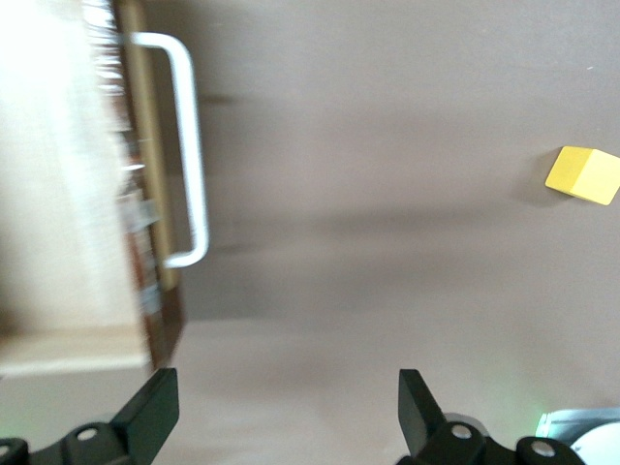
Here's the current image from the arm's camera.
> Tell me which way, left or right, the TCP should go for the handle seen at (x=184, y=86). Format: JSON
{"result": "left"}
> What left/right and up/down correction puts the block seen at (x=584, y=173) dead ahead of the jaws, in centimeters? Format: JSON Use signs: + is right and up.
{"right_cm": 29.7, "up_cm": 10.8}
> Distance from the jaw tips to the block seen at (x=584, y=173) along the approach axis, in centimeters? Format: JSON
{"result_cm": 24.0}
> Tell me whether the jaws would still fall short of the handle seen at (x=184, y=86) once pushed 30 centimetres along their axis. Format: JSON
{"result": false}
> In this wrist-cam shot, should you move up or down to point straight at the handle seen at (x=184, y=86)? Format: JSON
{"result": "up"}
